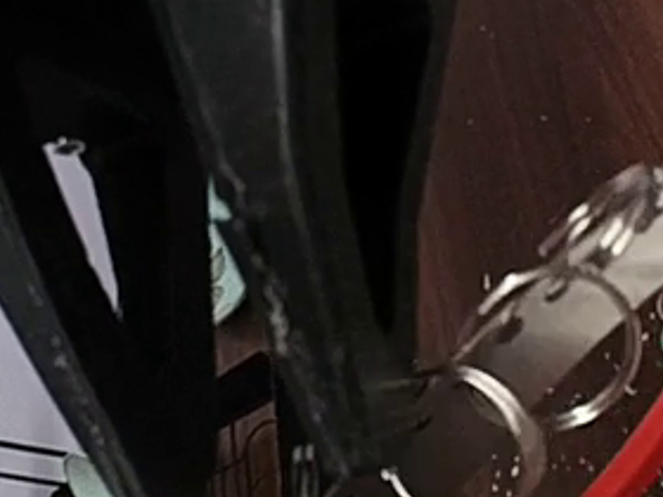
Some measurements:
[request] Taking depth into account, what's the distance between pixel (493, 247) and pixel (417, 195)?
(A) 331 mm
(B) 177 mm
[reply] (A)
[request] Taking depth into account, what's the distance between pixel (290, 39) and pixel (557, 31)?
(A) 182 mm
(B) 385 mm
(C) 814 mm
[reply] (B)
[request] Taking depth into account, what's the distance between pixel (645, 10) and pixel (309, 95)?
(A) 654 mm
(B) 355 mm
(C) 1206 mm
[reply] (B)
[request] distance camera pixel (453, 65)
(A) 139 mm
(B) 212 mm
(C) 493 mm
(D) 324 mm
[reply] (C)
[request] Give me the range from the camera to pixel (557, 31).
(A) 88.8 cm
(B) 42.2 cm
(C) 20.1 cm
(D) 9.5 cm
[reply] (B)
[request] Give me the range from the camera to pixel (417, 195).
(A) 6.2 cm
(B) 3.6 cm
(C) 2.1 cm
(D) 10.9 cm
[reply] (D)
